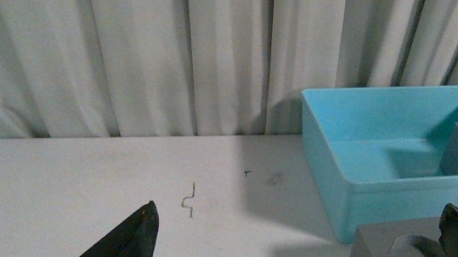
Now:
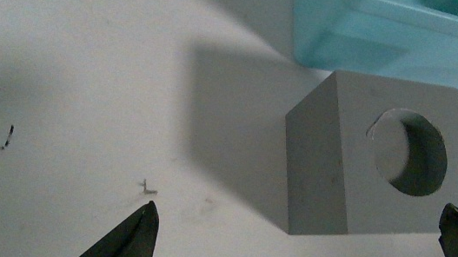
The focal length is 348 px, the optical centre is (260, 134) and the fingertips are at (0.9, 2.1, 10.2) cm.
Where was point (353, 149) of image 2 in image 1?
out of view
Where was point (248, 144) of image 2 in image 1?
out of view
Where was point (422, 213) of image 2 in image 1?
out of view
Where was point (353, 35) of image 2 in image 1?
[362, 208]
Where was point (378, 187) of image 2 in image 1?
out of view
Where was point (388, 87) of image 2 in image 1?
[392, 225]
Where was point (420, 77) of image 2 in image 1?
[414, 217]
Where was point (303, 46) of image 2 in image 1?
[339, 228]
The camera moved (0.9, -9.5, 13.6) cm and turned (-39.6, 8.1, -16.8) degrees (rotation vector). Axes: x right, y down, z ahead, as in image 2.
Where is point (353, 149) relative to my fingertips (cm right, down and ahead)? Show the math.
Same point in image 1: out of view, so can't triangulate
Estimated depth ≈ 18.0 cm
Right of the camera = (x - centre x) * depth / focal length = (353 - 260) * 18.0 / 348 = 4.8 cm
Down from the camera = (y - centre y) * depth / focal length = (149 - 134) * 18.0 / 348 = 0.8 cm
From the fingertips = (right, down, depth) - fingertips = (4.8, 0.8, 18.0) - (0.9, 2.1, 10.2) = (3.9, -1.3, 7.8) cm
If I closed now, would that point be between the fingertips? no
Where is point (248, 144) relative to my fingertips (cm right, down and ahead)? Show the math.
Same point in image 1: out of view, so can't triangulate
Estimated depth ≈ 25.3 cm
Right of the camera = (x - centre x) * depth / focal length = (248 - 260) * 25.3 / 348 = -0.9 cm
Down from the camera = (y - centre y) * depth / focal length = (144 - 134) * 25.3 / 348 = 0.7 cm
From the fingertips = (right, down, depth) - fingertips = (-0.9, 0.7, 25.3) - (0.9, 2.1, 10.2) = (-1.8, -1.4, 15.1) cm
If I closed now, would that point be between the fingertips? no
